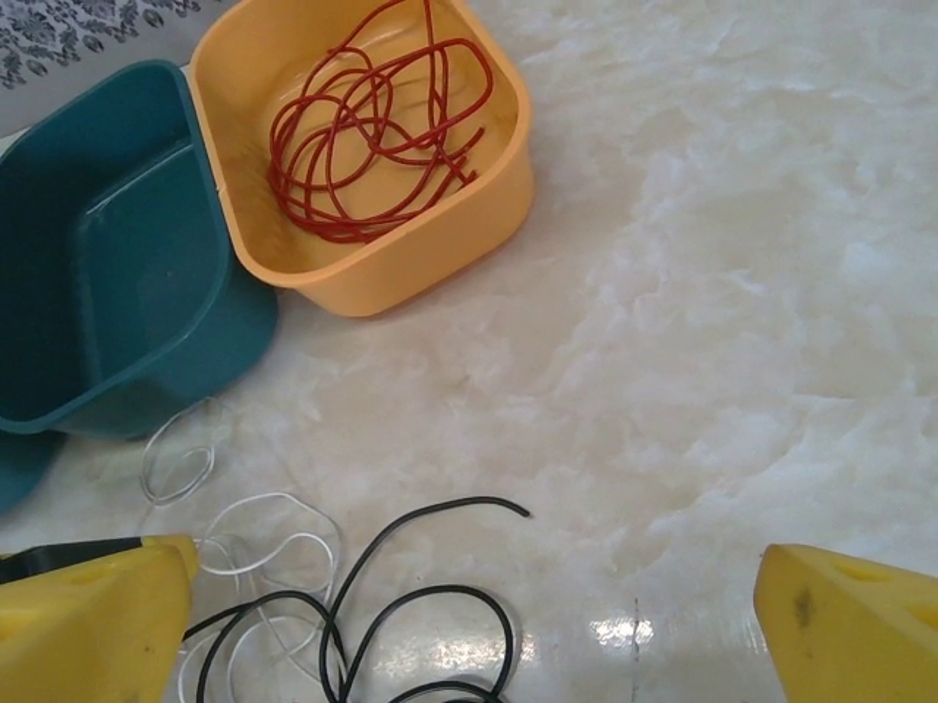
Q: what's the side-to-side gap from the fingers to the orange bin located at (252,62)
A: Left 0.148 m
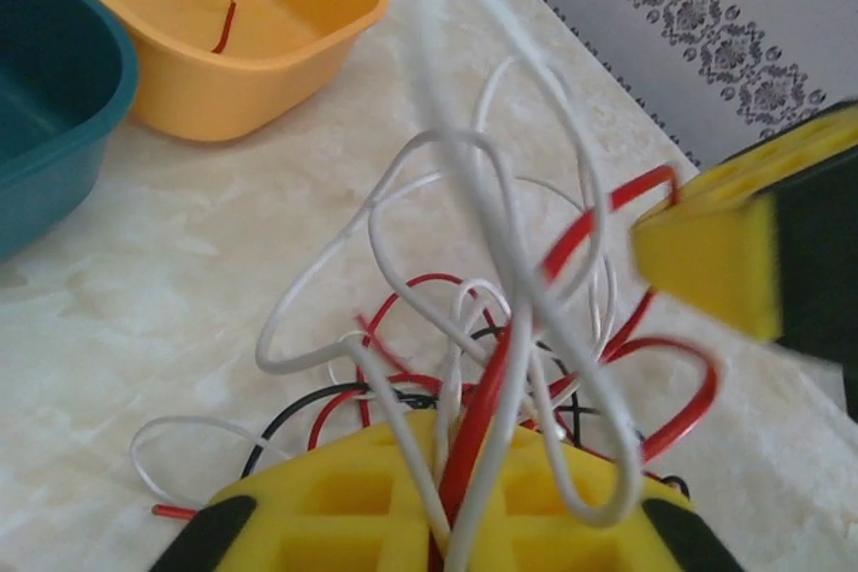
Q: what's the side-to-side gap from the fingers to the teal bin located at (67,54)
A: Left 0.151 m
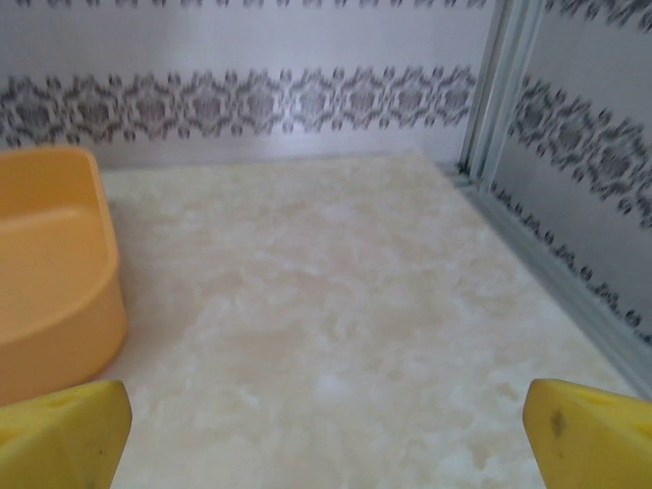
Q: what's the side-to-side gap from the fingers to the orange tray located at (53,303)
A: Left 0.200 m
